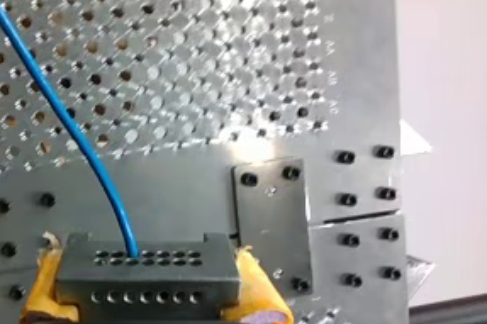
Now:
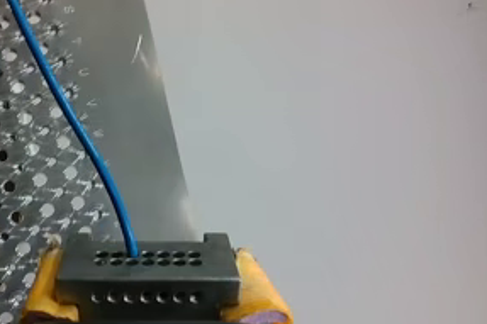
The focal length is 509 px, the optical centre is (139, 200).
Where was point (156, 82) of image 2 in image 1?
out of view
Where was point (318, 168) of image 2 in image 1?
out of view
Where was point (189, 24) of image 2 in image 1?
out of view
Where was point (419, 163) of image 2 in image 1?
out of view
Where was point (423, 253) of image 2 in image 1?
out of view
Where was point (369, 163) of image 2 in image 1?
out of view
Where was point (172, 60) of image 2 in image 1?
out of view
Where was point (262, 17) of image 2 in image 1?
out of view
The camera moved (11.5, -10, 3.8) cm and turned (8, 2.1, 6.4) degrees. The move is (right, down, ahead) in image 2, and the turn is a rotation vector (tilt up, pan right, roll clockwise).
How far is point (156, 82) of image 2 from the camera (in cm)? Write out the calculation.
Same point in image 1: out of view, so can't triangulate
Depth ≈ 33.6 cm
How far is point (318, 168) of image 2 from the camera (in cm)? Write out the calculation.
Same point in image 1: out of view, so can't triangulate
Depth ≈ 36.8 cm
